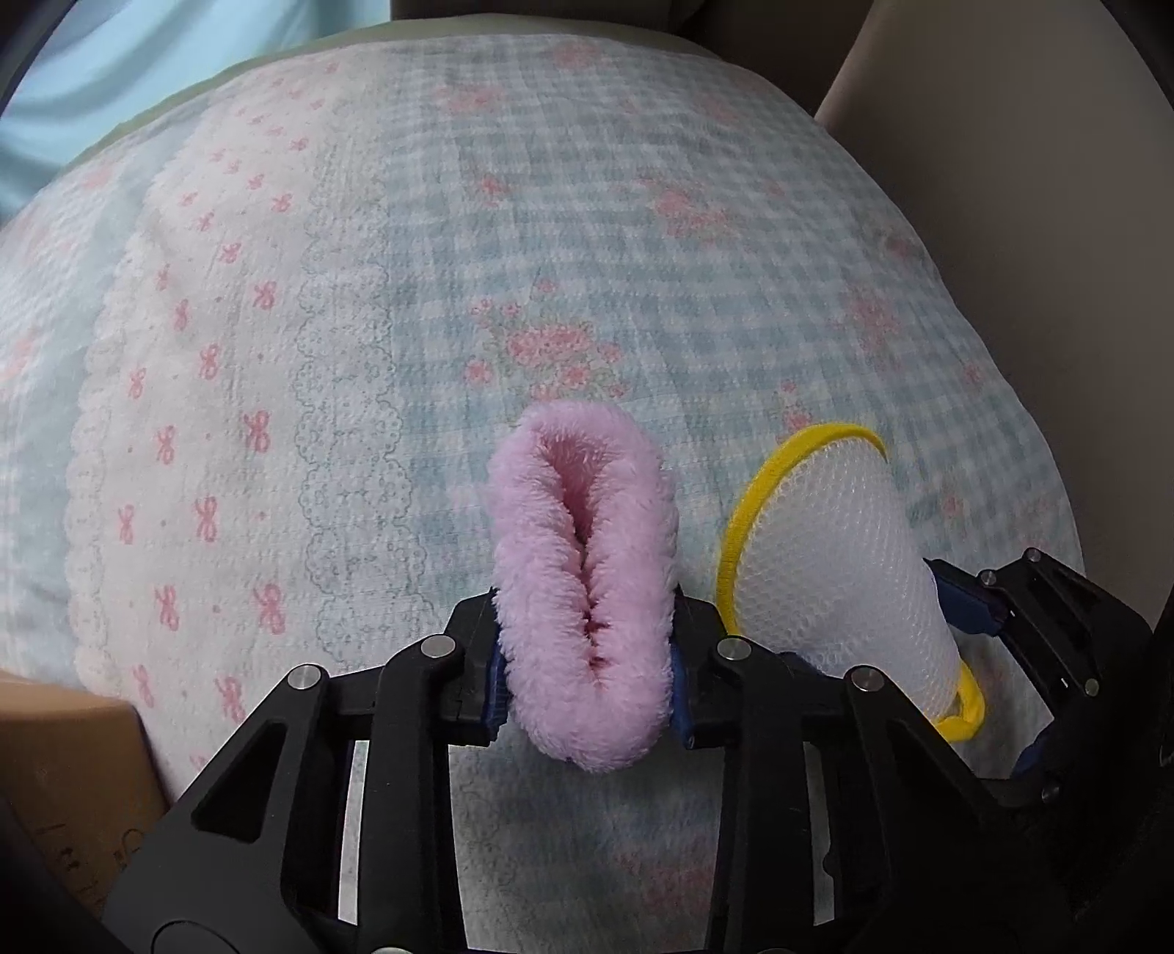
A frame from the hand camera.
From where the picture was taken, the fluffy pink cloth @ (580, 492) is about 9.5 centimeters away.
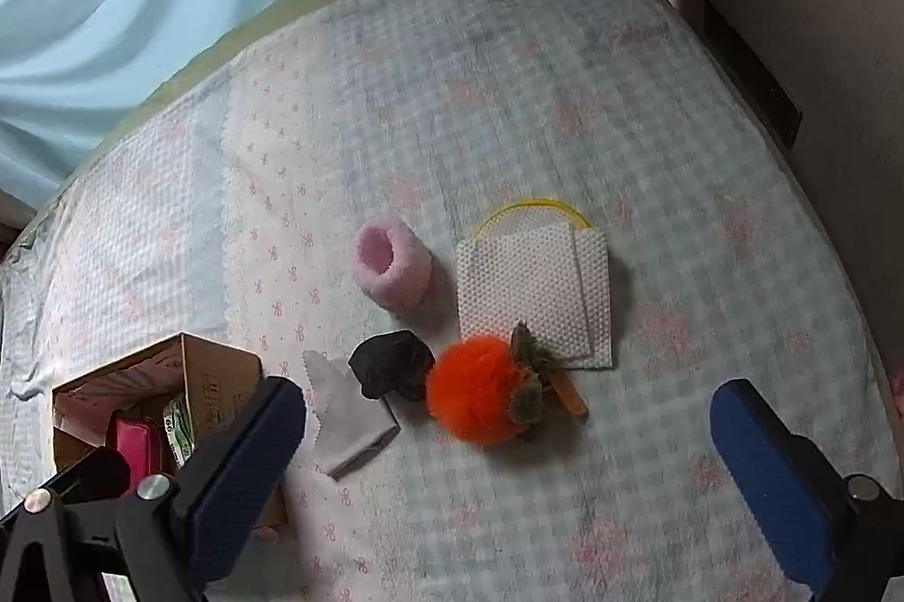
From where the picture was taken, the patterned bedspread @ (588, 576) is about 26.7 centimeters away.
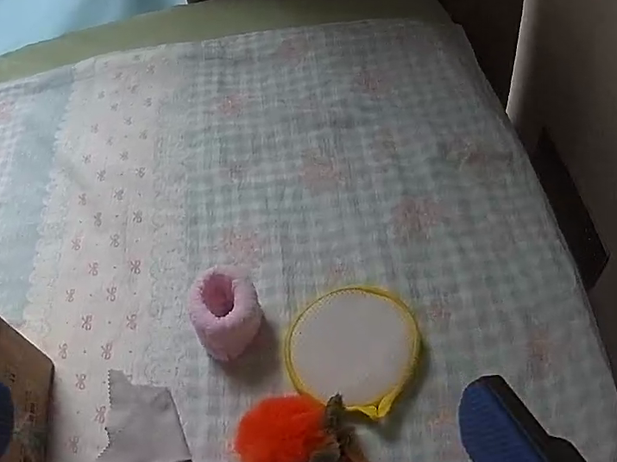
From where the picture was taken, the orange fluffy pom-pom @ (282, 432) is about 34.3 centimeters away.
